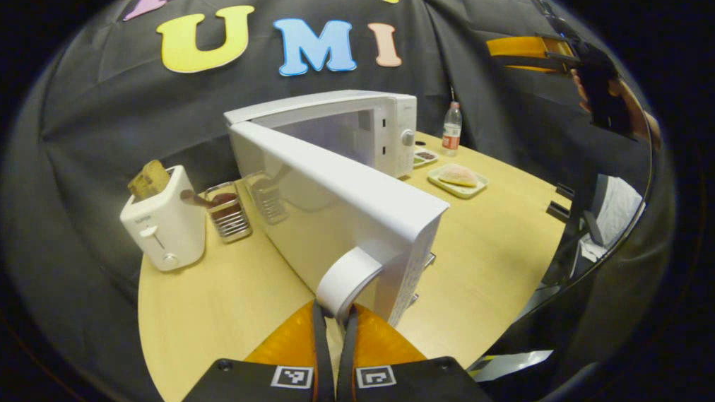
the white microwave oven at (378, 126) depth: 54 centimeters.
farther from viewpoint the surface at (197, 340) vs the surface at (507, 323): The surface at (507, 323).
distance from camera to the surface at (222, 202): 41 centimeters.
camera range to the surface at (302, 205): 18 centimeters.
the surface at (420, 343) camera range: 25 centimeters.
